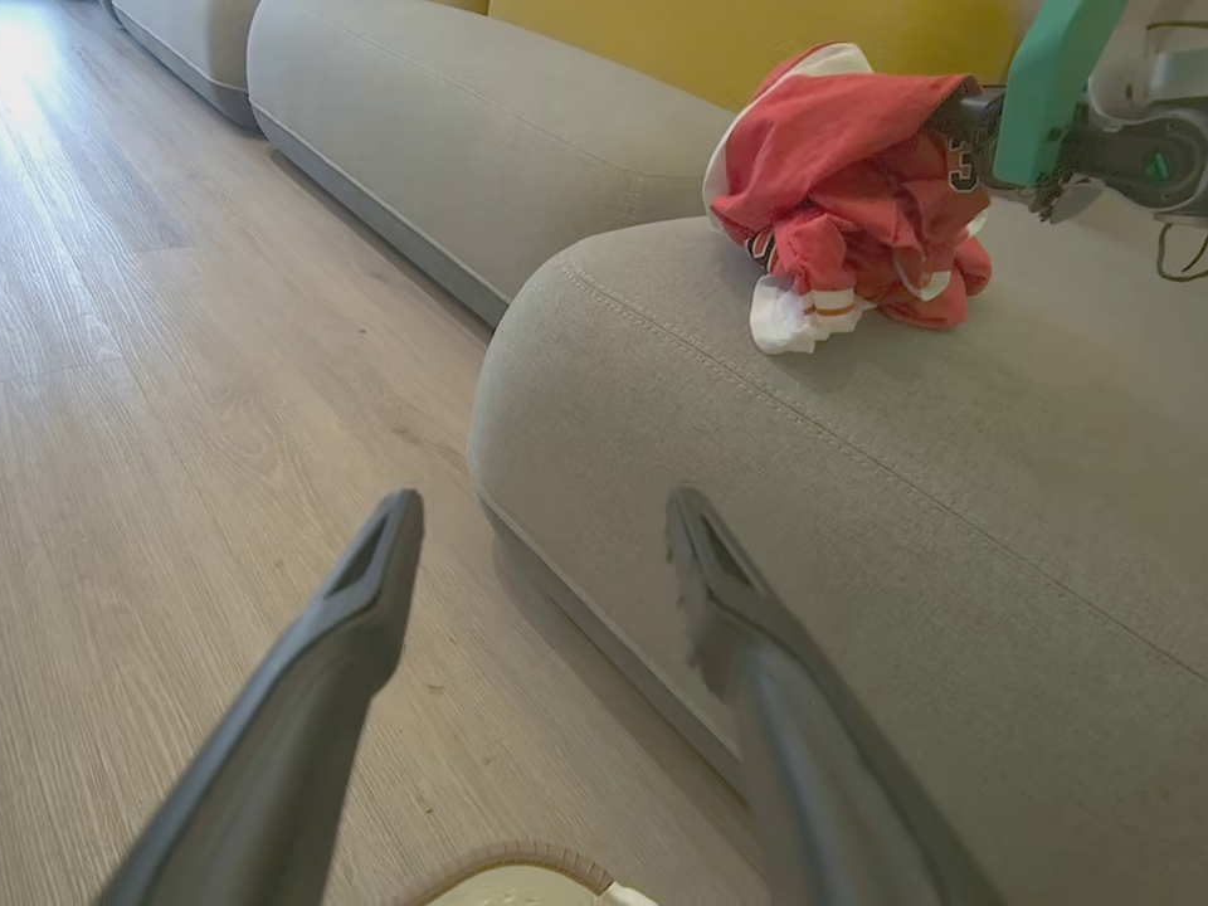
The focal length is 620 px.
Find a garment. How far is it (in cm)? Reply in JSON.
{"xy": [847, 196], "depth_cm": 34.2}
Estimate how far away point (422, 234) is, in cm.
99.6
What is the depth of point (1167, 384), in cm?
41.1
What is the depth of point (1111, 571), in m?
0.284
